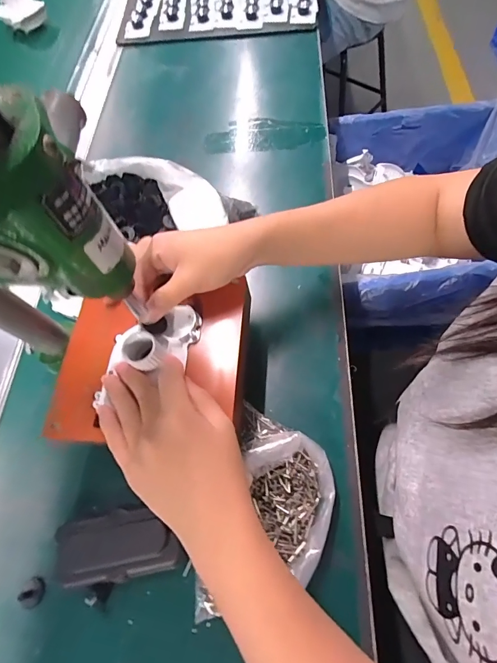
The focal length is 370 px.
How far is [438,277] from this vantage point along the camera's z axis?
0.547m

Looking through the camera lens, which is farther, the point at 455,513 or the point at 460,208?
the point at 460,208

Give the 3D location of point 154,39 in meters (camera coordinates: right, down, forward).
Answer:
(-0.162, -0.509, 0.611)

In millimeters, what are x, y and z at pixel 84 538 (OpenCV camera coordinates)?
(-129, 163, 320)

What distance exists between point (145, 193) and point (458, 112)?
2.185ft

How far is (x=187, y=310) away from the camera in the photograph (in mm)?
328

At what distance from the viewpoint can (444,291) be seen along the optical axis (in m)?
0.561

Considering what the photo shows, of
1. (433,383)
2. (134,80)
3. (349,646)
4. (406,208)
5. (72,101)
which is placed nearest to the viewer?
(72,101)

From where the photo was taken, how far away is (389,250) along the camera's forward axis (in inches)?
14.06

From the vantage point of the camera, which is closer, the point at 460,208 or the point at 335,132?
the point at 460,208

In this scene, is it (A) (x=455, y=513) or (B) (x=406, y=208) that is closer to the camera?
(A) (x=455, y=513)

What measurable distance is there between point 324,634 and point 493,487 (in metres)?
0.141

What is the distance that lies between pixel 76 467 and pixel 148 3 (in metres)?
0.767

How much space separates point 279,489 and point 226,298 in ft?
0.565

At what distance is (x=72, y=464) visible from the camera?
0.379 metres

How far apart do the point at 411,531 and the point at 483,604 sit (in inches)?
3.22

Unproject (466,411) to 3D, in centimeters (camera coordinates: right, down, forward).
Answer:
(15.6, 5.5, 25.7)

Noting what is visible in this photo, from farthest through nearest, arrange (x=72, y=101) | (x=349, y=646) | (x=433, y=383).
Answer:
(x=433, y=383)
(x=349, y=646)
(x=72, y=101)

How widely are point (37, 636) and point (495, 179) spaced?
1.650 feet

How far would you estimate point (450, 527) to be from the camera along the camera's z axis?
24.1 cm

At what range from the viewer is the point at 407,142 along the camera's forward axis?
74.1 centimetres

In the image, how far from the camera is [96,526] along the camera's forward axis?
324mm

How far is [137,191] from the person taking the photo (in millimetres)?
458
